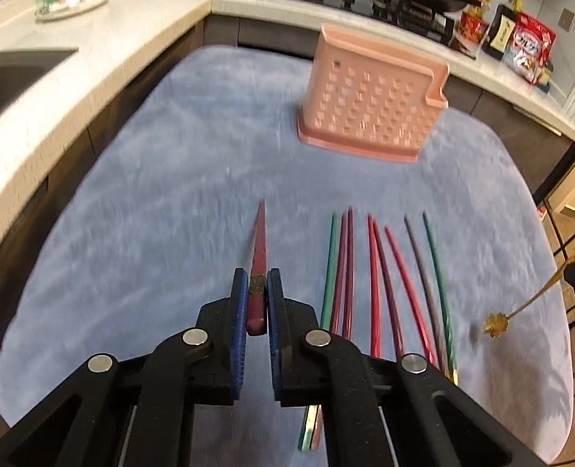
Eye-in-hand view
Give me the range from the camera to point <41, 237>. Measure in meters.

around 0.277 m

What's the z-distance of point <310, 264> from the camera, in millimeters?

around 298 mm

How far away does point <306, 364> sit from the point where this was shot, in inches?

around 2.8 in

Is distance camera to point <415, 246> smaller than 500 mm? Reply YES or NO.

YES

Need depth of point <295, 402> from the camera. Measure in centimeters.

around 6.7 cm

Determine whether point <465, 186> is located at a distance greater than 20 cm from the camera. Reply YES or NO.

YES

